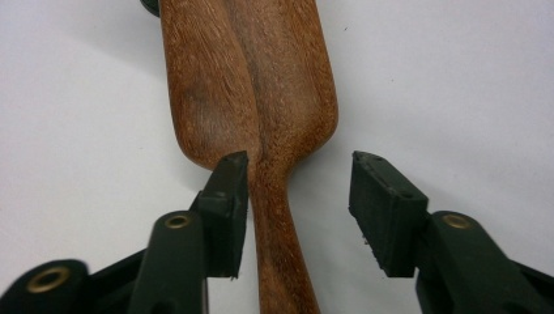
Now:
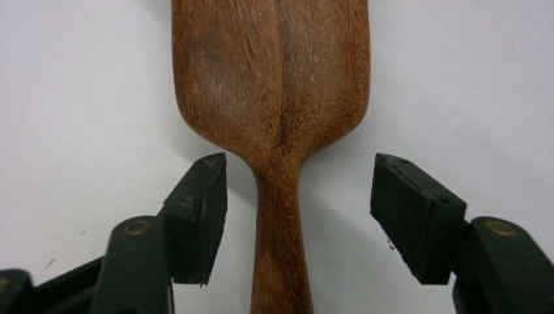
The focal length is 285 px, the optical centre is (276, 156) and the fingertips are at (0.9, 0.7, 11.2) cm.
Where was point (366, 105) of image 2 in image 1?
[336, 115]
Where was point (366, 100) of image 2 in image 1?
[335, 111]
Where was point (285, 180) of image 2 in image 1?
[272, 190]
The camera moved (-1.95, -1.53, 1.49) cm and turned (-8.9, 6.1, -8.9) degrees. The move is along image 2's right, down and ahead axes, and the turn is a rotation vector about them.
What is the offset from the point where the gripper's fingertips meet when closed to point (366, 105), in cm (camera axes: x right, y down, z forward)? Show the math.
Same point in image 1: (336, 115)
Lens distortion: small
With the camera's turn undone = (336, 115) rotated by (8.9, -6.1, 8.9) degrees = (316, 77)
Shift in x = 316 − 366 = -50 px
Pixels from centre = 316 − 276 = 40 px
Depth = (focal length × move right − pixels from centre × move ahead) ÷ shift = (285 × (-1.95) − 40 × 1.49) ÷ (-50) = (-555.75 − 59.6) ÷ (-50) = -615.35 ÷ (-50) = 12.3 cm
Right of the camera = (x − centre x) × depth ÷ focal length = (366 − 276) × 12.3 ÷ 285 = 3.9 cm
Down from the camera = (y − centre y) × depth ÷ focal length = (105 − 156) × 12.3 ÷ 285 = -2.2 cm
Offset = (right, down, depth) − fingertips = (3.9, -2.2, 12.3) − (0.9, 0.7, 11.2) = (3.0, -2.9, 1.1) cm
Is that point where the fingertips would close? no
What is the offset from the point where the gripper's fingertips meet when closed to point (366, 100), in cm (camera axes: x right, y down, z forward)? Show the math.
Same point in image 1: (335, 111)
Lens distortion: small
With the camera's turn undone = (335, 111) rotated by (8.9, -6.1, 8.9) degrees = (315, 73)
Shift in x = 315 − 366 = -51 px
Pixels from centre = 315 − 276 = 39 px
Depth = (focal length × move right − pixels from centre × move ahead) ÷ shift = (285 × (-1.95) − 39 × 1.49) ÷ (-51) = (-555.75 − 58.11) ÷ (-51) = -613.86 ÷ (-51) = 12.0 cm
Right of the camera = (x − centre x) × depth ÷ focal length = (366 − 276) × 12.0 ÷ 285 = 3.8 cm
Down from the camera = (y − centre y) × depth ÷ focal length = (100 − 156) × 12.0 ÷ 285 = -2.4 cm
Offset = (right, down, depth) − fingertips = (3.8, -2.4, 12.0) − (0.9, 0.7, 11.2) = (2.9, -3.1, 0.8) cm
Is that point where the fingertips would close? no
